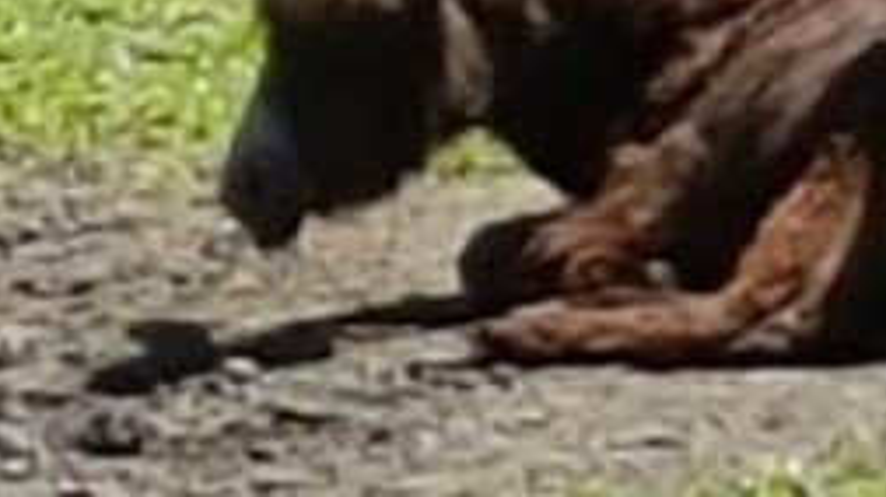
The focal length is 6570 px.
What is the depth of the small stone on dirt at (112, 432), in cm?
813.3
